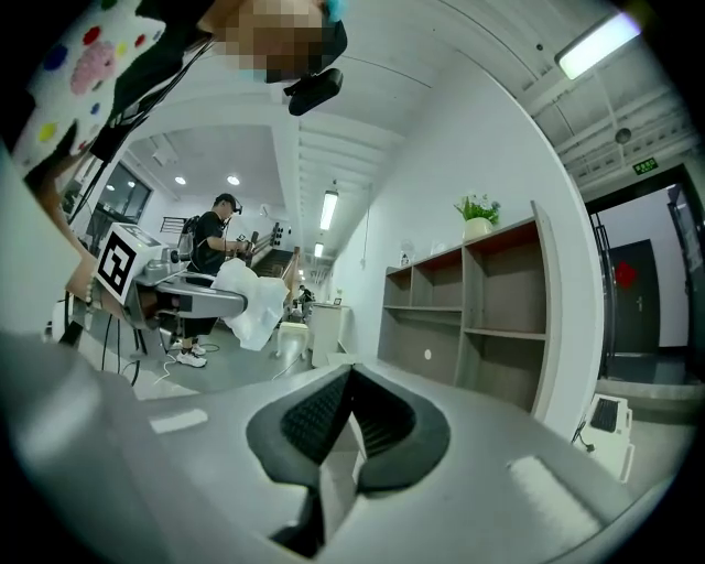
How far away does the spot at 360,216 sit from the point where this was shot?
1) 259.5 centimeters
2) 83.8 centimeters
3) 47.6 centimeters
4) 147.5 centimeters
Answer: 1
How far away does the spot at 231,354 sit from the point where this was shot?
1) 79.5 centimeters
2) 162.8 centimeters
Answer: 2
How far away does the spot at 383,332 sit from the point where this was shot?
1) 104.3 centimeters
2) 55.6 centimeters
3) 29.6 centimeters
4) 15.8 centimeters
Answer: 1
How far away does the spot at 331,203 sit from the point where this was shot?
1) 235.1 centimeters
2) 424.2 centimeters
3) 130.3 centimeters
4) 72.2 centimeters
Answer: 1
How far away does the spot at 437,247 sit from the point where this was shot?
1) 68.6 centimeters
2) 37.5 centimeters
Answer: 1
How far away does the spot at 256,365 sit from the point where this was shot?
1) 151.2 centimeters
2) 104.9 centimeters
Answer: 1
